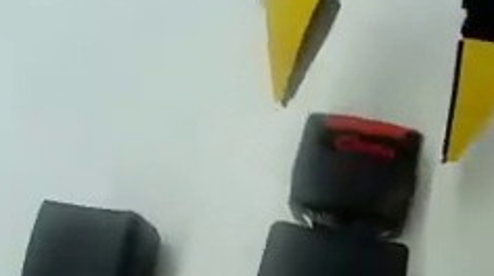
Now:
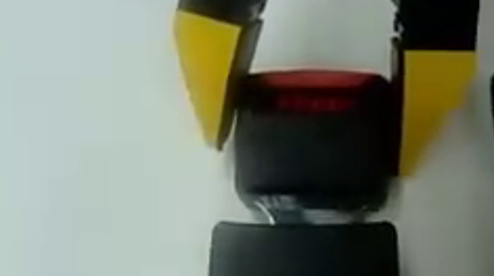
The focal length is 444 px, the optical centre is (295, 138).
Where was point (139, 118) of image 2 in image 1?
[65, 118]
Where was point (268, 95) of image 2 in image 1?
moved
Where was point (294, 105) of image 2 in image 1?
moved
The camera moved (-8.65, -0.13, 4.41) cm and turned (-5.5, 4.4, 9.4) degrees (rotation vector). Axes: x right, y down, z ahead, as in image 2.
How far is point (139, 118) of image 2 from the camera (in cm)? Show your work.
In image 1: (65, 118)
Lens distortion: too large to triangulate
Estimated depth ~ 17.4 cm
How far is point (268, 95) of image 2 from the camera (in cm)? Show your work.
In image 1: it moved, so can't triangulate
Estimated depth ~ 14.0 cm
